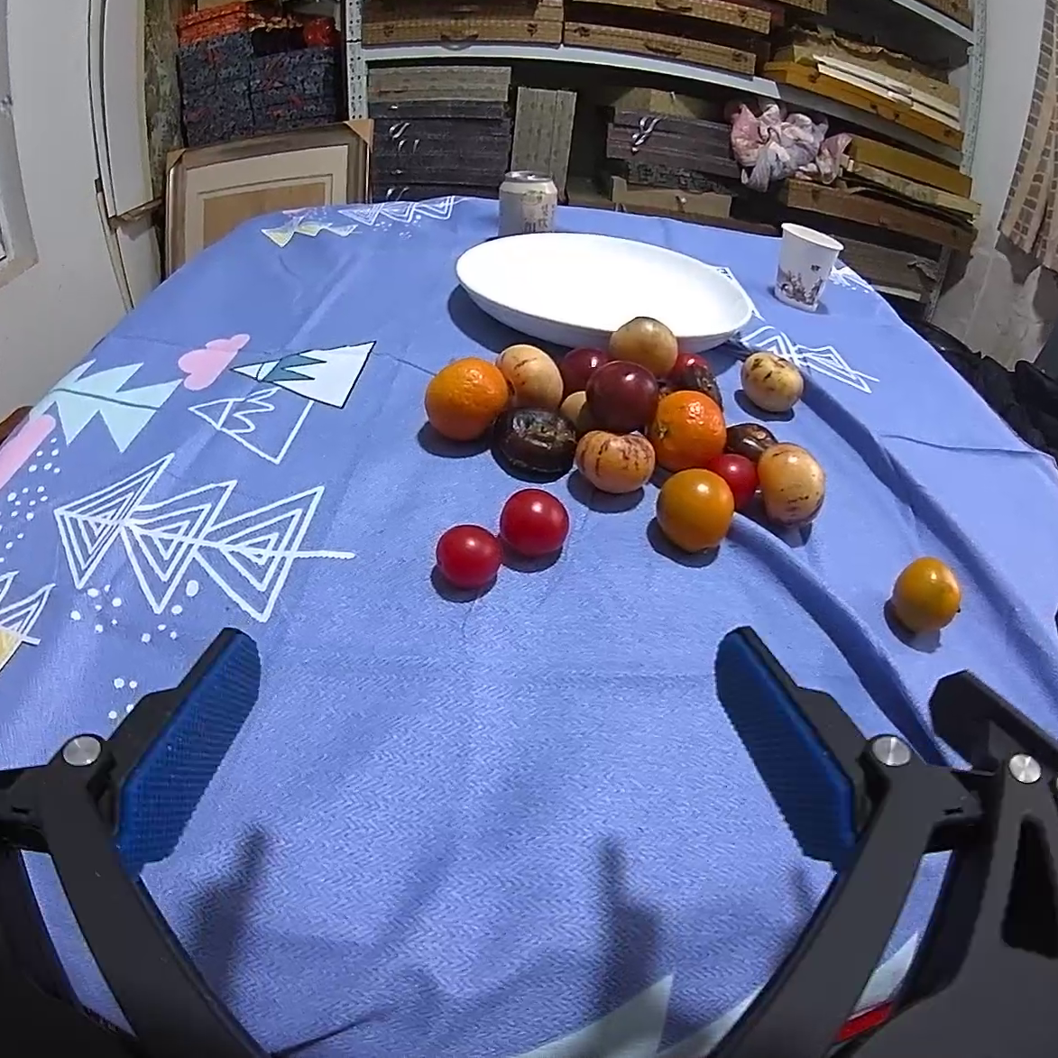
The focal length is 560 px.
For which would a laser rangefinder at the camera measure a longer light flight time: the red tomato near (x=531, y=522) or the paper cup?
The paper cup.

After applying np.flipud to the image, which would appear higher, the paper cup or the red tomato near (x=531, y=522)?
The red tomato.

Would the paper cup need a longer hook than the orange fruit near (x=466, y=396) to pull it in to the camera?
Yes.

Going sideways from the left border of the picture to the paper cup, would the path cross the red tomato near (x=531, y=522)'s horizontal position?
Yes.

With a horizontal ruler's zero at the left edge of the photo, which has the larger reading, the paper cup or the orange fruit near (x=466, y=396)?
The paper cup.

